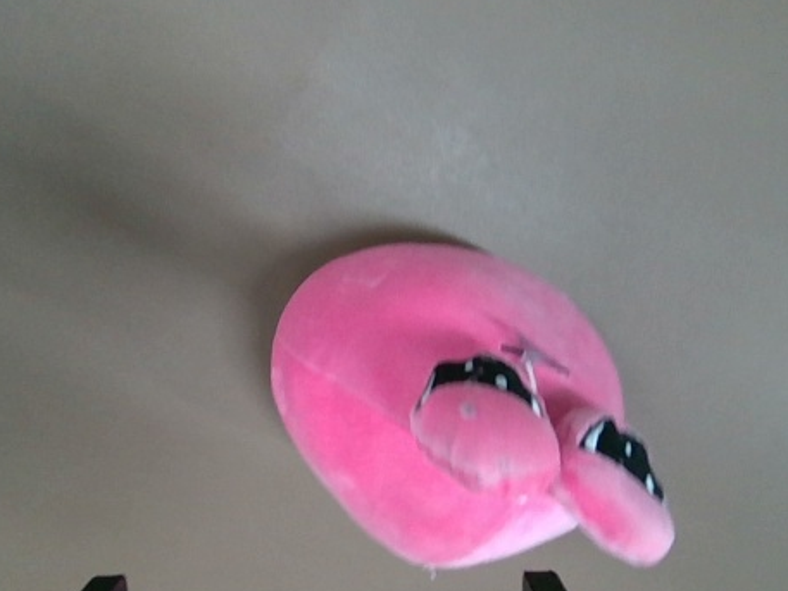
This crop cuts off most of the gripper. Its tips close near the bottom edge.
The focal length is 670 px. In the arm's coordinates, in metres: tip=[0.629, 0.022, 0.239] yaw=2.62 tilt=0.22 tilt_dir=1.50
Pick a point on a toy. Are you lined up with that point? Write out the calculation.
Toy: pixel (445, 390)
Spot straight below the gripper: (312, 375)
Error right in the picture: about 0.045 m
Error up in the picture: about 0.020 m, after correcting for the viewing angle (in raw pixels, the point is below the landing spot)
Picture right, in the arm's axes = (cos(yaw), sin(yaw)) = (cos(2.62), sin(2.62)) = (-0.867, 0.498)
Picture up, in the arm's axes = (-sin(yaw), cos(yaw)) = (-0.498, -0.867)
Move = error right * picture right + error up * picture up = 0.045 * (-0.867, 0.498) + 0.020 * (-0.498, -0.867) = (-0.049, 0.005) m
Goal = tip + move = (0.629, 0.022) + (-0.049, 0.005) = (0.580, 0.027) m
Distance to move = sqrt((-0.049)^2 + 0.005^2) = 0.049 m
Lined up (within 0.02 m)? 0.049 >= 0.02, so no
